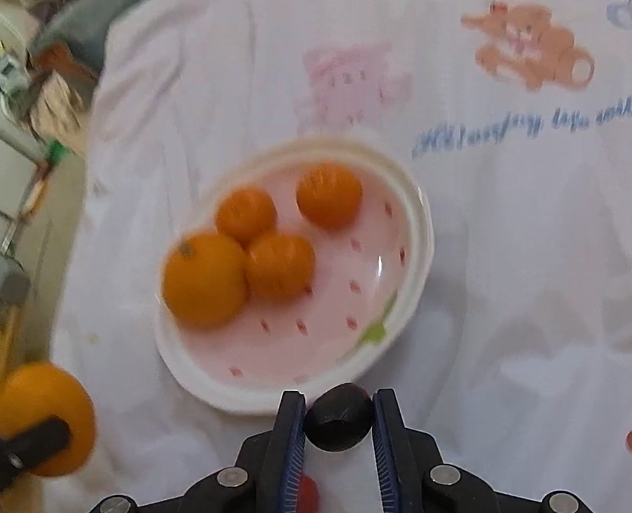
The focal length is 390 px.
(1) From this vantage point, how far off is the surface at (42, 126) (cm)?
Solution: Around 72.0 cm.
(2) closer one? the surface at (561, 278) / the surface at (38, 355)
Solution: Going with the surface at (561, 278).
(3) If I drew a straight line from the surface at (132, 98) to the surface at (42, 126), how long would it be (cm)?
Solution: Estimated: 47.8 cm.
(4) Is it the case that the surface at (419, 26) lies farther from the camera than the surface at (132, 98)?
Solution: no
